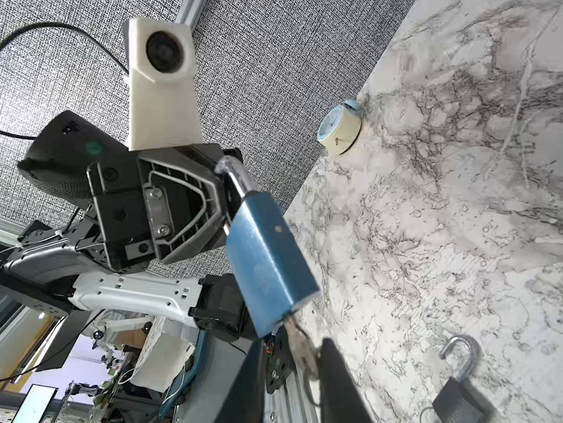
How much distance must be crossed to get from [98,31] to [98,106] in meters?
0.141

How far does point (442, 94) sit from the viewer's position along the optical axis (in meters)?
0.360

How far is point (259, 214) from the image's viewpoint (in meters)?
0.094

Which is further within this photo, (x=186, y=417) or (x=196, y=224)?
(x=186, y=417)

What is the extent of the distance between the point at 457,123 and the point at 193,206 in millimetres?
326

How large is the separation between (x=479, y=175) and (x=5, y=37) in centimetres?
83.7

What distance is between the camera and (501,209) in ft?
0.777

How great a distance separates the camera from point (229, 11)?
56.9 centimetres

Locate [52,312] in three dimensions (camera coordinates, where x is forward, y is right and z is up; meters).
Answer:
(0.429, -0.343, -0.142)

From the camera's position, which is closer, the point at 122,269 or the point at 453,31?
the point at 122,269

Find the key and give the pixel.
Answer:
(299, 344)

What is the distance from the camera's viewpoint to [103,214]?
164 millimetres

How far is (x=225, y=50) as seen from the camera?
598 millimetres

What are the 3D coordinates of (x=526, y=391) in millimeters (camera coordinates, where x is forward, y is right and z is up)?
(180, 168, -115)

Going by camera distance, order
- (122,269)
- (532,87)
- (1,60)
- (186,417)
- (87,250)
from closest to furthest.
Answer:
(122,269) < (532,87) < (87,250) < (1,60) < (186,417)

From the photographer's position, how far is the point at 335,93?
669 mm

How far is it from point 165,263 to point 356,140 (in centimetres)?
45.3

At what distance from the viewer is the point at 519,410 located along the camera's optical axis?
18.0 cm
